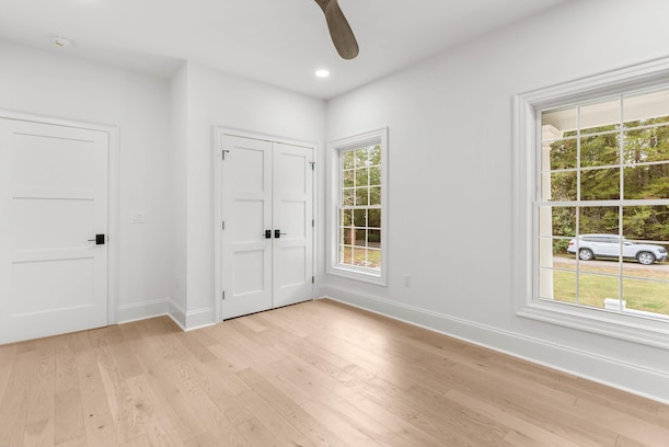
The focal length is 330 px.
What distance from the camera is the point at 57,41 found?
3066 millimetres

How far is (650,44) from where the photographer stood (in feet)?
7.08

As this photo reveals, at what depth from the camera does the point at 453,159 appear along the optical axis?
3.24 meters

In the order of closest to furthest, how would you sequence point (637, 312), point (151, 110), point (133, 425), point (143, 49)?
point (133, 425), point (637, 312), point (143, 49), point (151, 110)

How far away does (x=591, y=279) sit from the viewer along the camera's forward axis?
101 inches

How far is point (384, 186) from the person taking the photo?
3.90 metres

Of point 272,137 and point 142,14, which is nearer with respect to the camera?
point 142,14

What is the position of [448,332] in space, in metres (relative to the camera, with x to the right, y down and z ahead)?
(1.14, 1.09, 3.29)

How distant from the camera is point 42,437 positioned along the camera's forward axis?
1.83 m

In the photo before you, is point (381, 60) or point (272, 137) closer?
point (381, 60)

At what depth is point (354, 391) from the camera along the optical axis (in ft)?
7.51

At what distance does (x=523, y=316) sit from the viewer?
276cm

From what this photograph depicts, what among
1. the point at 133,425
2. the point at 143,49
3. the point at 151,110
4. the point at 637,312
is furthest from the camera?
the point at 151,110

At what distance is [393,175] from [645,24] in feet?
7.55

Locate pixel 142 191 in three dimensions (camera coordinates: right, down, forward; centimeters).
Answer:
(-222, -38, 386)

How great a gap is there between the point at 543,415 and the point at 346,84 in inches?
149

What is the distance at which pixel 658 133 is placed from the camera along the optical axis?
2.27 meters

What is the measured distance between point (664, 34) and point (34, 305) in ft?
18.3

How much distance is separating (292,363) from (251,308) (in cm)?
146

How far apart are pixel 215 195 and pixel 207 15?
5.68 feet

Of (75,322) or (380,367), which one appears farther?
(75,322)

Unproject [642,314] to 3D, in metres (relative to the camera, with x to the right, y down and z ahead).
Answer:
(2.18, 0.65, 2.31)

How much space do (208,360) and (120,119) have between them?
110 inches
